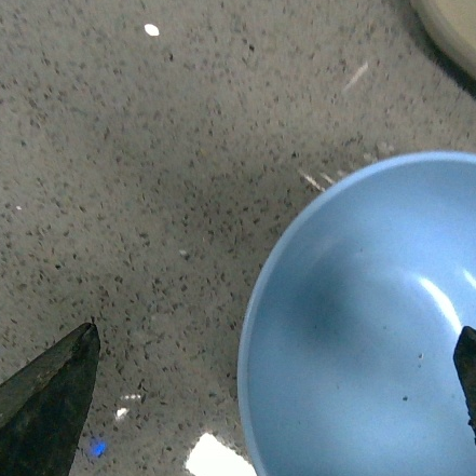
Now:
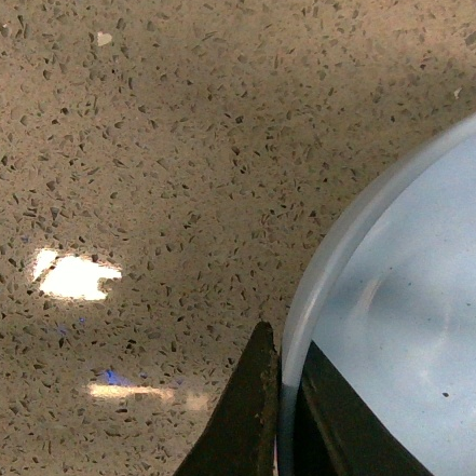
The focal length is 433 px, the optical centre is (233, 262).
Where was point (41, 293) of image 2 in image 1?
out of view
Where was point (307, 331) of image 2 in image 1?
moved
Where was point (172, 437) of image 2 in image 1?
out of view
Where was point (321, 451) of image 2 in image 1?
on the gripper
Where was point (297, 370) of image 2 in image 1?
on the gripper
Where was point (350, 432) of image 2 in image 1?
on the gripper
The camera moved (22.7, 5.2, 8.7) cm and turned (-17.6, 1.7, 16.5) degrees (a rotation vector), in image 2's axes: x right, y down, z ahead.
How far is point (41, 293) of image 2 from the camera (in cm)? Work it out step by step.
In image 1: out of view, so can't triangulate
Estimated depth ≈ 13.2 cm
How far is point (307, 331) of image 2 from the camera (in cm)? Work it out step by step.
In image 1: it moved, so can't triangulate
Estimated depth ≈ 7.8 cm
